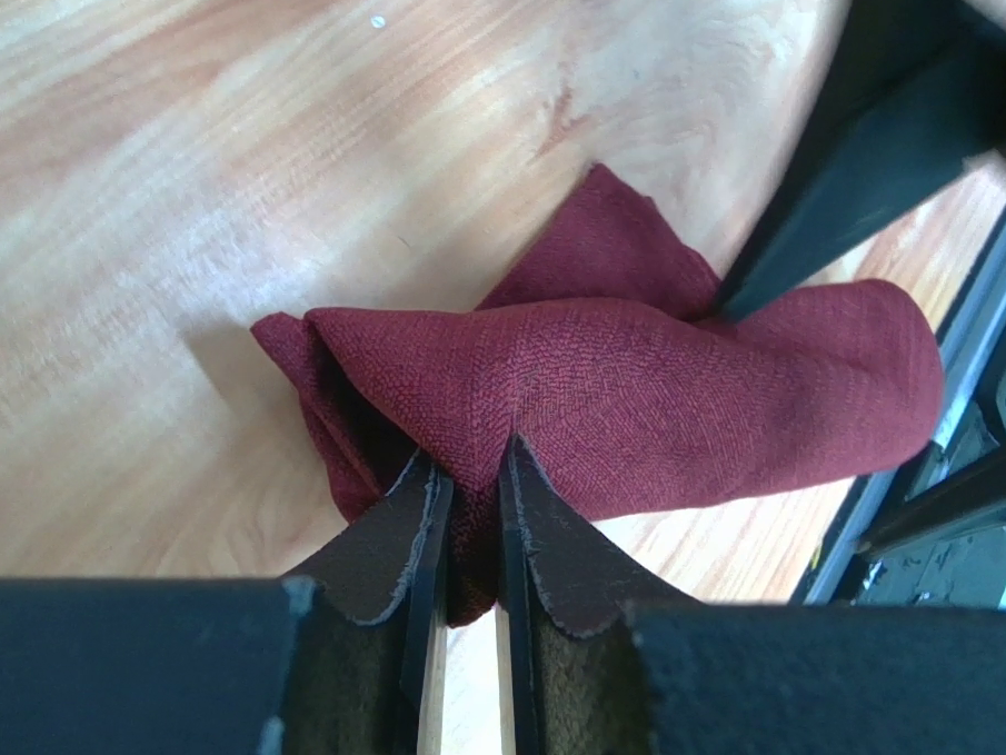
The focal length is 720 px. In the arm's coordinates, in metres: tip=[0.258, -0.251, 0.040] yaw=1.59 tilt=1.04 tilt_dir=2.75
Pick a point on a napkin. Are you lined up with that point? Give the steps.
Napkin: pixel (660, 379)
Where the gripper would land if lowered straight down: (398, 442)
Error right in the picture ≈ 0.047 m
Error up in the picture ≈ 0.016 m
Picture right, in the arm's axes = (cos(yaw), sin(yaw)) = (cos(1.59), sin(1.59)) = (-0.019, 1.000)
Picture up, in the arm's axes = (-sin(yaw), cos(yaw)) = (-1.000, -0.019)
Move = error right × picture right + error up × picture up = 0.047 × (-0.019, 1.000) + 0.016 × (-1.000, -0.019) = (-0.017, 0.047) m
Target = tip + move = (0.258, -0.251) + (-0.017, 0.047) = (0.241, -0.204) m
Length of the move = √((-0.017)² + 0.047²) = 0.050 m
Lined up (within 0.02 m)? 0.050 ≥ 0.02, so no
